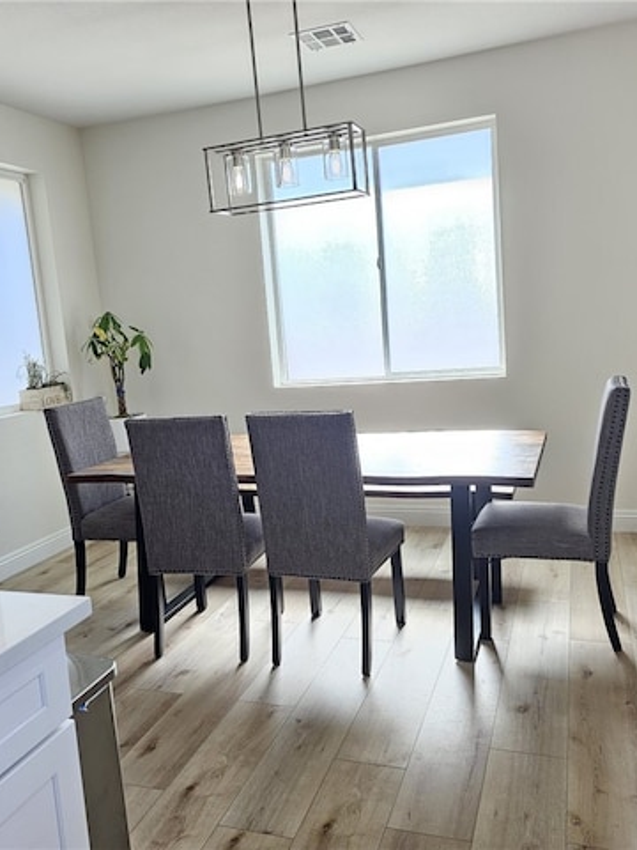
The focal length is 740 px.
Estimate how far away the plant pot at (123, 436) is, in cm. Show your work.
Opposite edges: (129, 414), (129, 454)
True span ≈ 24.4 cm
Apparent span = 454 - 414 = 40 px
Distance = focal length · true span / apparent span = 740 · 24.4 / 40 = 451.4 cm
